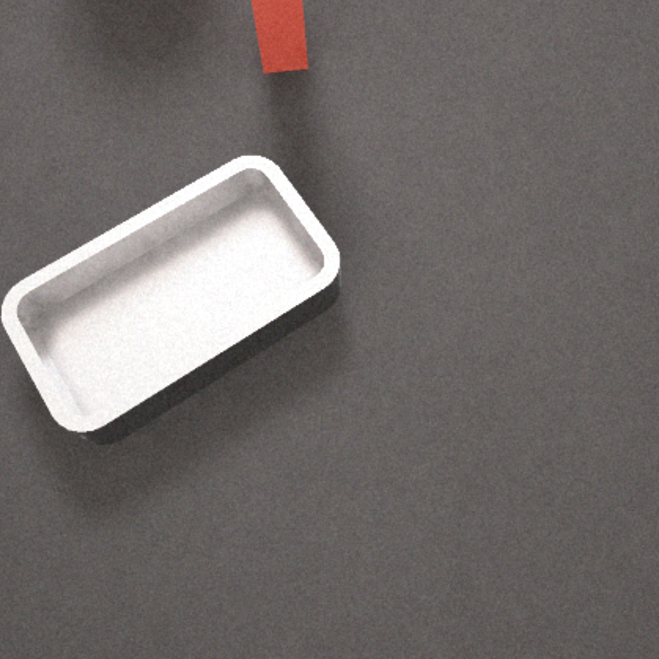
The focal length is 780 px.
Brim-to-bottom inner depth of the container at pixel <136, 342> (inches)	1
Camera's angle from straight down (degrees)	19
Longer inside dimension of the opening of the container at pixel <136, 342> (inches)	5
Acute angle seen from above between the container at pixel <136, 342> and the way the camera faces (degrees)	61
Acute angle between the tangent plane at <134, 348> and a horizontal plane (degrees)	0
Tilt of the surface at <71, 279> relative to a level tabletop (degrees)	90
